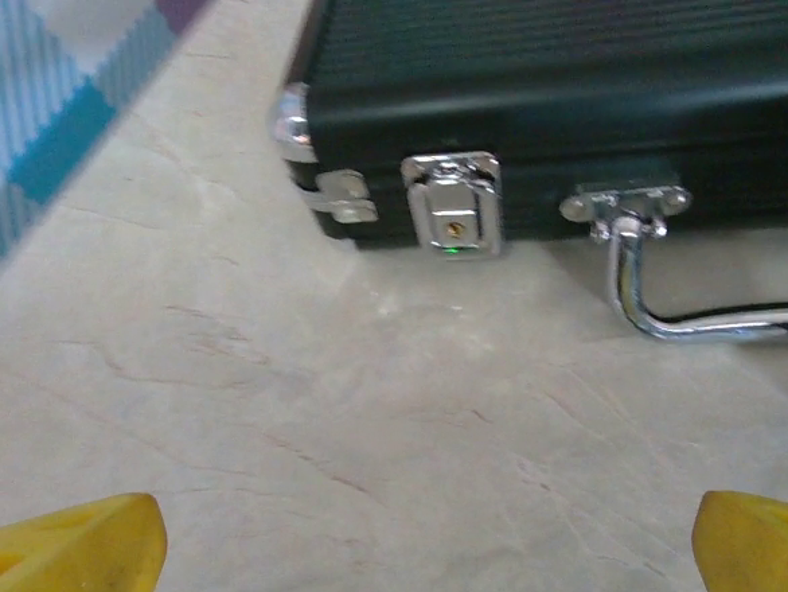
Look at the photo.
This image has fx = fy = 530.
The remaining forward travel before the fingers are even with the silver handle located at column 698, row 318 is 6.9 cm.
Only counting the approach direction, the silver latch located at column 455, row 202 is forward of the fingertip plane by 8.7 cm.
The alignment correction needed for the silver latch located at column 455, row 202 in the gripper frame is 0.9 cm to the right and 3.7 cm up.
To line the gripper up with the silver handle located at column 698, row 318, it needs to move 7.9 cm to the right.
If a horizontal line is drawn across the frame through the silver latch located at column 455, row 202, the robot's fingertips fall below it.
